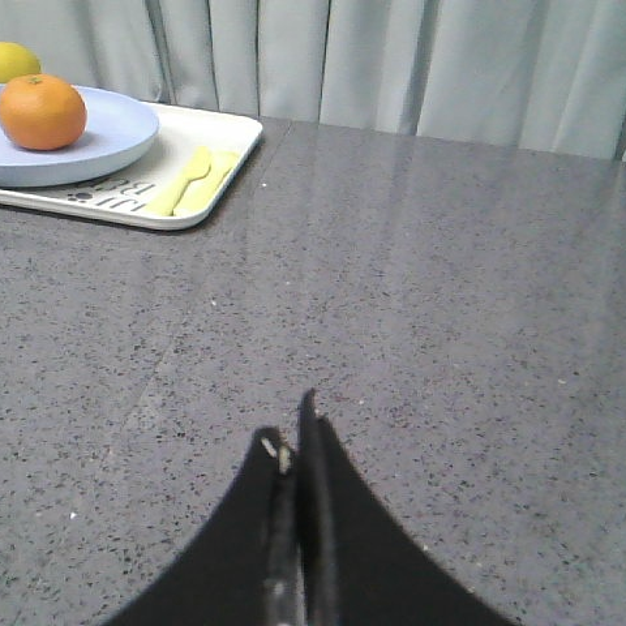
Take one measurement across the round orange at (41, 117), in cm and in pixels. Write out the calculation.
Actual size ≈ 6.4 cm
Edges: (41, 74), (41, 149)
Size in the image = 149 − 74 = 75 px
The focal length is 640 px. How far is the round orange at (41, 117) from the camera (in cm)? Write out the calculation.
Distance from the camera = focal length × actual size / size in the image = 640 × 6.4 / 75 = 54.6 cm
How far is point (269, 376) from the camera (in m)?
0.35
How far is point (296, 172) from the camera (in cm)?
61.3
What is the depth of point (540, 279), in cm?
47.2
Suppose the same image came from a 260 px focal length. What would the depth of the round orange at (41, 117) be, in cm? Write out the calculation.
Distance from the camera = focal length × actual size / size in the image = 260 × 6.4 / 75 = 22.2 cm
